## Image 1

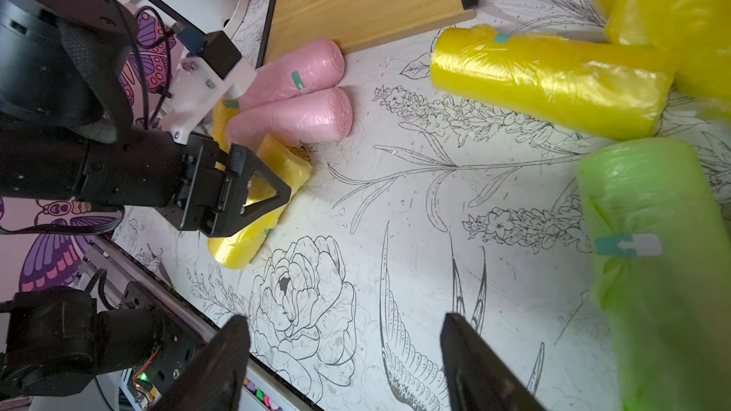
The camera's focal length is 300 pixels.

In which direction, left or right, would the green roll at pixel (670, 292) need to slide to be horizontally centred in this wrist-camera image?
left
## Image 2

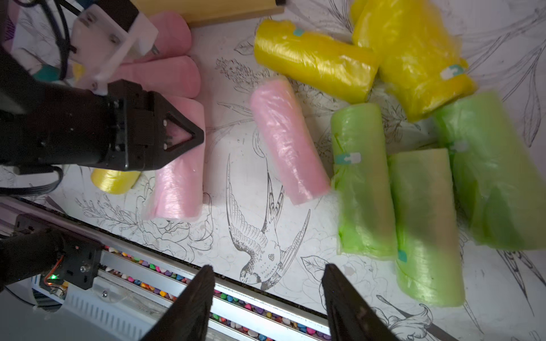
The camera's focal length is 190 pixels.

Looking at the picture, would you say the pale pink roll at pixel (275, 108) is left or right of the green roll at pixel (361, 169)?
left
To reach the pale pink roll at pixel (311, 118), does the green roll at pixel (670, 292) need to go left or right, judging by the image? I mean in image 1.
left
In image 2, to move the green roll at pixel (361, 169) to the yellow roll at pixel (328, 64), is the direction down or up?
up
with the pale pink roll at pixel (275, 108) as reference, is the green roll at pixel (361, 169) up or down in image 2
down
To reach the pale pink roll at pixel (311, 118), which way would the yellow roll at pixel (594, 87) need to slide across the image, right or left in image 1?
left
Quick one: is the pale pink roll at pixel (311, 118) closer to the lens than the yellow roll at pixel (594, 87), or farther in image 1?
farther
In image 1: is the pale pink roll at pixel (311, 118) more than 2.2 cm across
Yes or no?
yes
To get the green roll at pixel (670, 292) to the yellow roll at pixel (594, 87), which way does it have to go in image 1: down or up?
up
